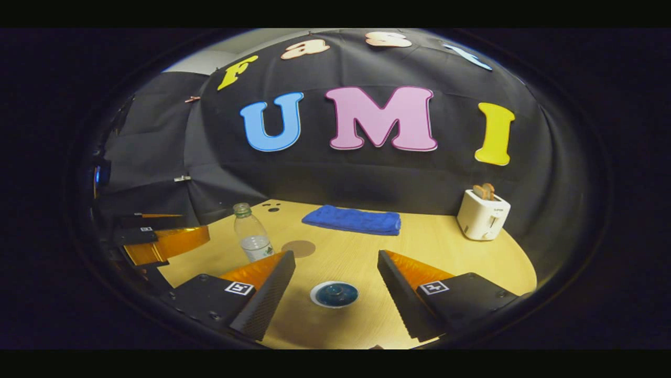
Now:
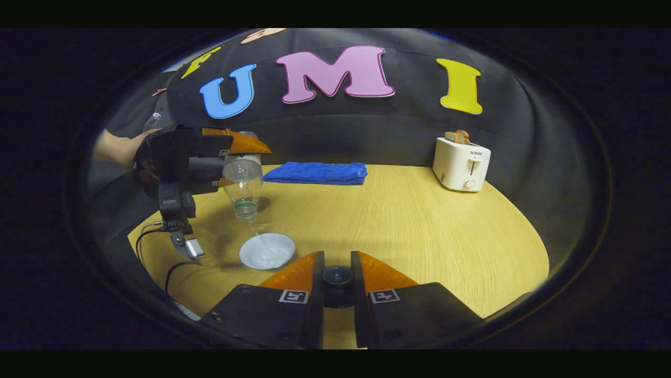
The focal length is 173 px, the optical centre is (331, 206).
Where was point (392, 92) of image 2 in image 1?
[435, 146]
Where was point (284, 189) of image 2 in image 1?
[327, 235]
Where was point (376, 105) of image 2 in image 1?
[417, 158]
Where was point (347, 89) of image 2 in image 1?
[394, 140]
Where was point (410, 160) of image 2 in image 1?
[438, 210]
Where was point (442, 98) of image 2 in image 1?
[477, 152]
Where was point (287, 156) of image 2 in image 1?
[323, 198]
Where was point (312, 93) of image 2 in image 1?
[361, 141]
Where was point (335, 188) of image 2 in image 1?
[375, 238]
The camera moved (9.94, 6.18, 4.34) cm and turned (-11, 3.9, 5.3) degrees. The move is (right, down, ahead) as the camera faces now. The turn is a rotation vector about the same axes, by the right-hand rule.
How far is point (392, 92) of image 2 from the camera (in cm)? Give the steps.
Match in image 1: (435, 146)
Lens distortion: too large to triangulate
Estimated depth ≈ 42.6 cm
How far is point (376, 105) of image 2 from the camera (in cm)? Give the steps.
Match in image 1: (417, 158)
Lens distortion: too large to triangulate
Estimated depth ≈ 48.2 cm
